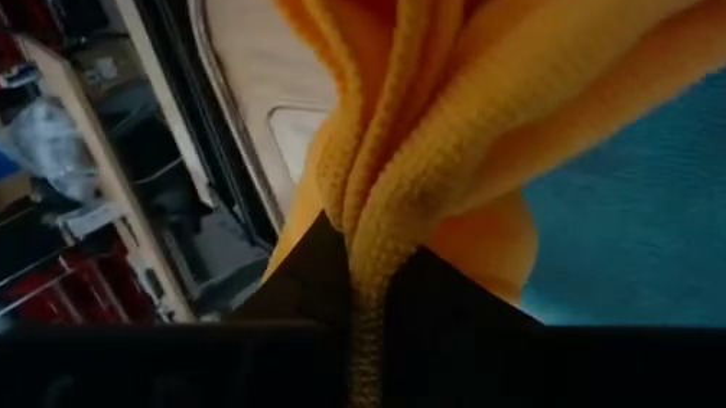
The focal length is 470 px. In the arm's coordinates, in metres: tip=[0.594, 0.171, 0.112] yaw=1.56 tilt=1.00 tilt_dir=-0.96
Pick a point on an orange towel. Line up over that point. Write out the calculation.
Orange towel: pixel (360, 248)
Spot straight below the gripper: (580, 72)
Error right in the image ≈ 0.011 m, ignoring height (the point only appears left of the landing spot because of the viewpoint)
Error up in the image ≈ 0.021 m, ignoring height (the point only appears below the landing spot because of the viewpoint)
Image right, in the arm's axes = (cos(yaw), sin(yaw)) = (cos(1.56), sin(1.56)) = (0.011, 1.000)
Image up, in the arm's axes = (-sin(yaw), cos(yaw)) = (-1.000, 0.011)
Move = error right × image right + error up × image up = 0.011 × (0.011, 1.000) + 0.021 × (-1.000, 0.011) = (-0.021, 0.011) m
Goal = tip + move = (0.594, 0.171) + (-0.021, 0.011) = (0.573, 0.182) m
Length of the move = √((-0.021)² + 0.011²) = 0.024 m
Lined up before the move (within 0.02 m)? 0.024 ≥ 0.02, so no
